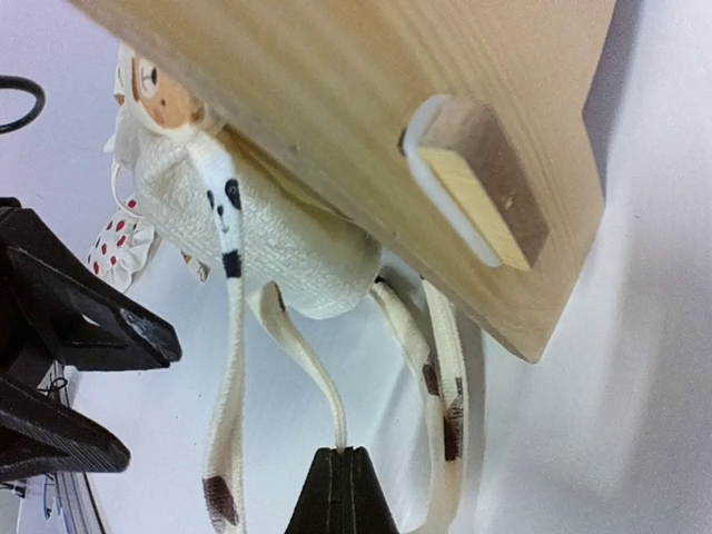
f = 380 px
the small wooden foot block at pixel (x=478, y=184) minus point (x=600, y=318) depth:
-55 millimeters
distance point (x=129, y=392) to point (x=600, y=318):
365 millimeters
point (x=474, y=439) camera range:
111 millimeters
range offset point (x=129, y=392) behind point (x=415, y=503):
194 millimeters
